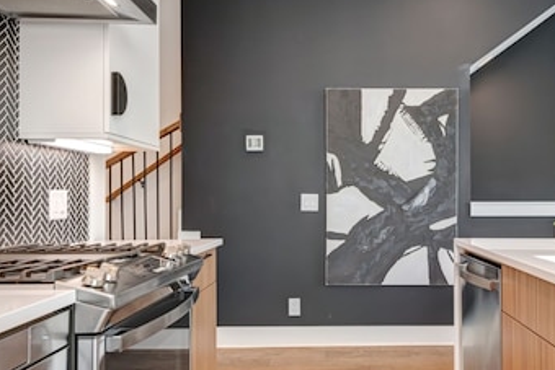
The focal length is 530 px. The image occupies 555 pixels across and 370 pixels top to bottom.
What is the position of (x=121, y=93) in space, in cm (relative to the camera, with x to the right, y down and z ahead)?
(-60, -36, 220)

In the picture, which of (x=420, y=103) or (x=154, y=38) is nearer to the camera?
(x=154, y=38)

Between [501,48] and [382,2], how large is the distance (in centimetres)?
100

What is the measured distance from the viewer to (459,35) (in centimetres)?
390

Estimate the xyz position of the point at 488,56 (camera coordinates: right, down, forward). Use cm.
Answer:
(163, -99, 394)

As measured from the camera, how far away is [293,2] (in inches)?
160

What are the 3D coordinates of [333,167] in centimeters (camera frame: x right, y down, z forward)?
(43, -13, 390)

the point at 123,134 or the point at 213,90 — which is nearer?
the point at 123,134

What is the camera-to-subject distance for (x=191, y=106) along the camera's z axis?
4096 mm

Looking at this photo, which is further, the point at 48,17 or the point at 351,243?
the point at 351,243

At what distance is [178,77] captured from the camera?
487 centimetres

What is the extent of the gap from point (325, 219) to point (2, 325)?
3.07m

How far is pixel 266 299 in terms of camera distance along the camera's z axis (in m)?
3.97

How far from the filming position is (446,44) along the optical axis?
3908 mm

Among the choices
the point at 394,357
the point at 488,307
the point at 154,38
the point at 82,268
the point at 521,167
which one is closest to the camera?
the point at 82,268

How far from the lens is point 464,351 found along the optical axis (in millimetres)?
2463

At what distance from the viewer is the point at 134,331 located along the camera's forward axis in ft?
4.68

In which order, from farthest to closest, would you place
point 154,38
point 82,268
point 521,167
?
1. point 521,167
2. point 154,38
3. point 82,268

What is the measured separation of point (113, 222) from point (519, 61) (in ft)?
12.5

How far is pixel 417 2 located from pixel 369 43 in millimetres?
479

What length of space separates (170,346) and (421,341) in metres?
2.62

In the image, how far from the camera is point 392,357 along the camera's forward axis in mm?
3583

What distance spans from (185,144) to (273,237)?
954 mm
